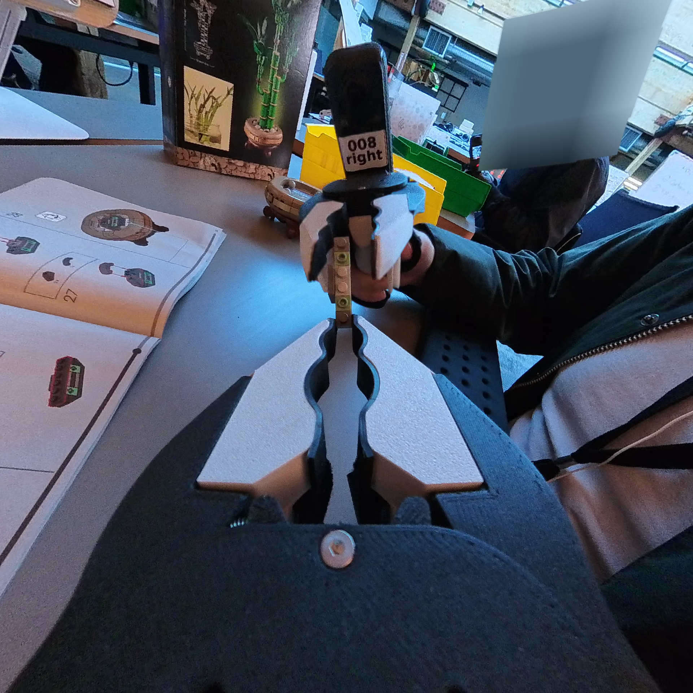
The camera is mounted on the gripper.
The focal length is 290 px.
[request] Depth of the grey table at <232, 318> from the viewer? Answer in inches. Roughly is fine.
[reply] Roughly 10 in from the viewpoint.
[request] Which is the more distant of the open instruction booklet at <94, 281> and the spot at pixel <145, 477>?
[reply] Looks like the open instruction booklet at <94, 281>.
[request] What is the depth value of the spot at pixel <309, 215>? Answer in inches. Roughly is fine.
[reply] It's roughly 9 in from the lens.
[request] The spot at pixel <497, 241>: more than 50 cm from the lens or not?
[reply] yes
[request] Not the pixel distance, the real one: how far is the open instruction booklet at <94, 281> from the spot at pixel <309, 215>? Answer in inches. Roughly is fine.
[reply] Close to 6 in.
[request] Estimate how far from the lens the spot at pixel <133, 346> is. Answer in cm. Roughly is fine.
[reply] Close to 20 cm.
